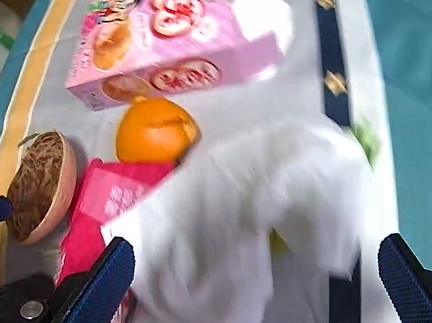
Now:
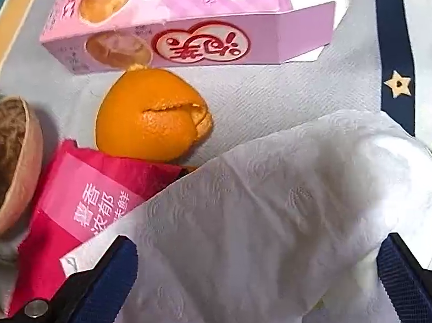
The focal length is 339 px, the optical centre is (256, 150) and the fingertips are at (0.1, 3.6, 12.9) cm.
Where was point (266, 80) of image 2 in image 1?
[235, 96]
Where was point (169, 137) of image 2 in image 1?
[169, 144]
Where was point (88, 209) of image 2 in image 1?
[114, 203]
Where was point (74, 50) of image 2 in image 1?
[93, 92]
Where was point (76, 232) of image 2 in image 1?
[106, 220]
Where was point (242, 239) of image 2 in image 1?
[219, 210]
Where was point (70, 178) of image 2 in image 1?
[99, 184]
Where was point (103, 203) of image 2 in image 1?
[125, 197]
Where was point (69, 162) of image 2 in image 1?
[97, 174]
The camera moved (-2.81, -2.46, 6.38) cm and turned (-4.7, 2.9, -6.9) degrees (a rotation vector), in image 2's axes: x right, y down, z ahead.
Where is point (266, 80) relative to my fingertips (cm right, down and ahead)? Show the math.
In image 1: (235, 96)
Lens distortion: small
With the camera's turn undone = (235, 96) rotated by (4.7, -2.9, 6.9) degrees = (226, 64)
Shift in x = 226 - 266 = -40 px
Pixels from centre = 226 - 256 = -30 px
Depth = (focal length · move right - pixels from centre · move ahead) / shift = (339 · (-2.81) - (-30) · 6.38) / (-40) = (-952.59 - (-191.4)) / (-40) = -761.19 / (-40) = 19.0 cm
Right of the camera = (x - centre x) · depth / focal length = (266 - 256) · 19.0 / 339 = 0.6 cm
Down from the camera = (y - centre y) · depth / focal length = (80 - 150) · 19.0 / 339 = -3.9 cm
From the fingertips = (right, down, depth) - fingertips = (0.6, -3.9, 19.0) - (0.1, 3.6, 12.9) = (0.5, -7.5, 6.1) cm
Between the fingers? no
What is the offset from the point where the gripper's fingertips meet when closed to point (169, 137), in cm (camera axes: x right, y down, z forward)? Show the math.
In image 1: (169, 144)
Lens distortion: small
With the camera's turn undone = (169, 144) rotated by (4.7, -2.9, 6.9) degrees = (153, 104)
Shift in y = 104 - 137 = -33 px
Pixels from centre = 104 - 150 = -46 px
Depth = (focal length · move down - pixels from centre · move ahead) / shift = (339 · (-2.46) - (-46) · 6.38) / (-33) = (-833.94 - (-293.48)) / (-33) = -540.46 / (-33) = 16.4 cm
Right of the camera = (x - centre x) · depth / focal length = (169 - 256) · 16.4 / 339 = -4.2 cm
Down from the camera = (y - centre y) · depth / focal length = (137 - 150) · 16.4 / 339 = -0.6 cm
From the fingertips = (right, down, depth) - fingertips = (-4.2, -0.6, 16.4) - (0.1, 3.6, 12.9) = (-4.3, -4.2, 3.5) cm
Between the fingers? no
